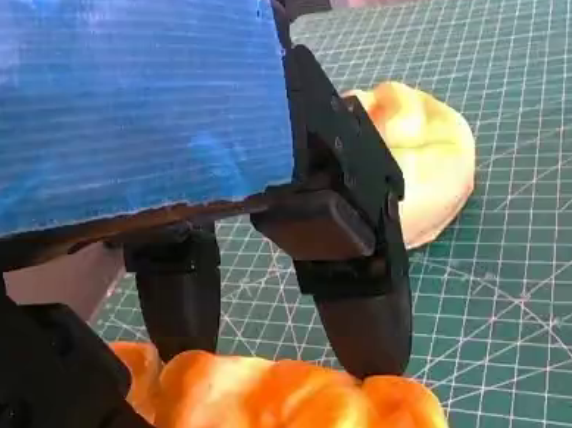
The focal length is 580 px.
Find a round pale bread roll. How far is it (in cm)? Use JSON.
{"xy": [425, 156], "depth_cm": 21.9}
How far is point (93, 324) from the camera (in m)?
0.263
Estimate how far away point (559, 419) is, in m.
0.173
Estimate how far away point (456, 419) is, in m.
0.183
